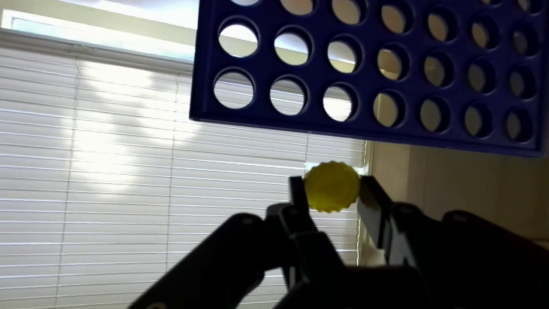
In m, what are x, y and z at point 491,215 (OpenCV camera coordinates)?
(0.693, 0.191, 1.017)

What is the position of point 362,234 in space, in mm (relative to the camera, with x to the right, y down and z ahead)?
(239, 219, 877)

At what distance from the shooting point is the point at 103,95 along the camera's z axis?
67.4 cm

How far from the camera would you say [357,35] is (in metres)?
0.21

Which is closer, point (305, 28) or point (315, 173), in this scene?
point (315, 173)

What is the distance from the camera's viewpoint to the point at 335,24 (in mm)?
205

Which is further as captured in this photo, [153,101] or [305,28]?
[153,101]

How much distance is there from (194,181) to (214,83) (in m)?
0.57

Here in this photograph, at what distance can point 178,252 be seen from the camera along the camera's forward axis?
72.1 cm

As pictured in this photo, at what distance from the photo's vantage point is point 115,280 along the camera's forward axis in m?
0.68

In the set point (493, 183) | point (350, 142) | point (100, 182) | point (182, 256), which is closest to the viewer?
point (100, 182)

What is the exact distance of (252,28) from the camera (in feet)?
0.67

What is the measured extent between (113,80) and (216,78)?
1.942ft

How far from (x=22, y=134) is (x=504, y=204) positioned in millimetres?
1330

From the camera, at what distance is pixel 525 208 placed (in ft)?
3.50

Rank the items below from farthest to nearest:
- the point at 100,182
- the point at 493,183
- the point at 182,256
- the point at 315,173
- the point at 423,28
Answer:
1. the point at 493,183
2. the point at 182,256
3. the point at 100,182
4. the point at 423,28
5. the point at 315,173

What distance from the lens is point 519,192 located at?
1.06 metres

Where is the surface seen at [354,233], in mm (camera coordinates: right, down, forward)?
(218, 215, 876)

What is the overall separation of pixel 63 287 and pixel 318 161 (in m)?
0.64

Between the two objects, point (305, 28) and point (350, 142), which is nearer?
point (305, 28)

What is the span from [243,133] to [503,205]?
0.90m

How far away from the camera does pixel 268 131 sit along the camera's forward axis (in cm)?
79.1

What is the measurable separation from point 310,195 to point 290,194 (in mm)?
16
